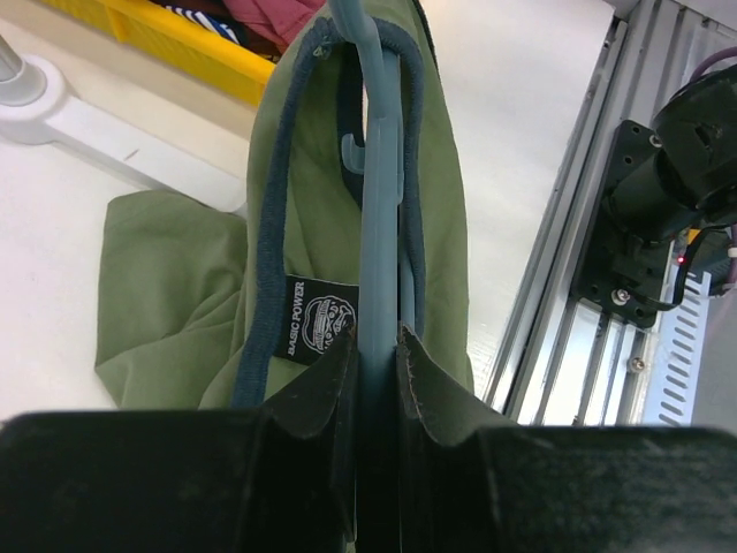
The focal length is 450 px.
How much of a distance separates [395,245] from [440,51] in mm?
362

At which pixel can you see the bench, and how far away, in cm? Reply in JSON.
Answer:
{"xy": [518, 69], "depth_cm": 43.6}

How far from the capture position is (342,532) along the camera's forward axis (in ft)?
0.263

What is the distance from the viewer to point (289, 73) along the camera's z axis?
0.177 m

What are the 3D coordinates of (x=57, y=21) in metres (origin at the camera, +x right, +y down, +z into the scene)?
(-0.256, -0.206, 0.359)

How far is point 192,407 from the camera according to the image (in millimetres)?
237

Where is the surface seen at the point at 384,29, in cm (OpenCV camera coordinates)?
(0.3, -8.2, 14.8)

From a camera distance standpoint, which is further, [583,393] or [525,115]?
[525,115]

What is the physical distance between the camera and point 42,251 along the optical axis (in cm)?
29.5

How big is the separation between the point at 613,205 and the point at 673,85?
0.205 metres

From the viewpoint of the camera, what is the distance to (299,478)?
49 mm

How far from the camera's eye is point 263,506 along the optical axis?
0.040 meters

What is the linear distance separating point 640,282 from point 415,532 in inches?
13.86

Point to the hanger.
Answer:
[380, 207]

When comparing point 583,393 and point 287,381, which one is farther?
point 583,393

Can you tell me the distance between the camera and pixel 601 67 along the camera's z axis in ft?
1.540

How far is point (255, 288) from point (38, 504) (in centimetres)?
17.5

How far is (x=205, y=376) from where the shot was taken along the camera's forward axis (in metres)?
0.239

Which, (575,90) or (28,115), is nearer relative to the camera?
(28,115)
